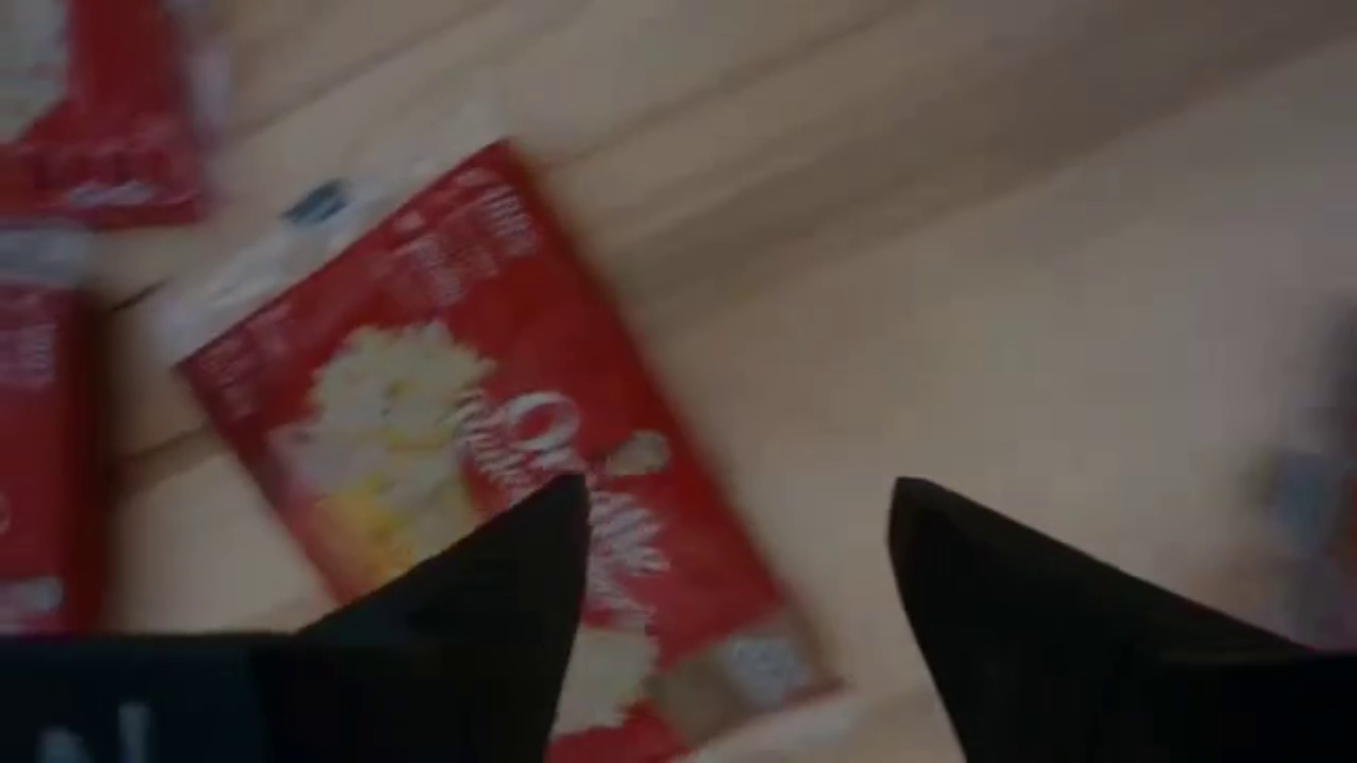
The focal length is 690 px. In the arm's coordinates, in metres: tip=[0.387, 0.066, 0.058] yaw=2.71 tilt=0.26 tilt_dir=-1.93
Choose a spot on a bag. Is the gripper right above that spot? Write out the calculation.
Bag: at (478, 433)
Where the gripper would land: (729, 439)
Offset right in the image ≈ -0.064 m
Offset up in the image ≈ 0.002 m
Image right, in the arm's axes = (cos(yaw), sin(yaw)) = (cos(2.71), sin(2.71)) = (-0.908, 0.418)
Image up, in the arm's axes = (-sin(yaw), cos(yaw)) = (-0.418, -0.908)
Move = offset right × image right + offset up × image up = -0.064 × (-0.908, 0.418) + 0.002 × (-0.418, -0.908) = (0.057, -0.029) m
Target = tip + move = (0.387, 0.066) + (0.057, -0.029) = (0.444, 0.037) m
Distance to move = √(0.057² + (-0.029)²) = 0.064 m
Lined up (within 0.02 m)? 0.064 ≥ 0.02, so no
